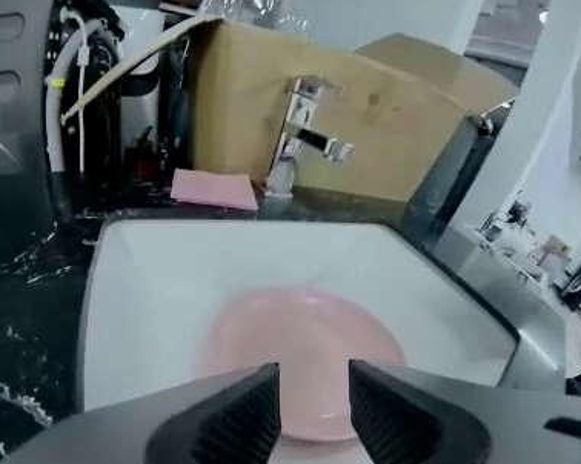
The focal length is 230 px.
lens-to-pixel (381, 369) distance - 9 centimeters
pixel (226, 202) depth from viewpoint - 28 centimeters
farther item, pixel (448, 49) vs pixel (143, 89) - pixel (143, 89)
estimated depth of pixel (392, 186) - 54 centimeters
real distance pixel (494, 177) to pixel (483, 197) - 14 centimeters
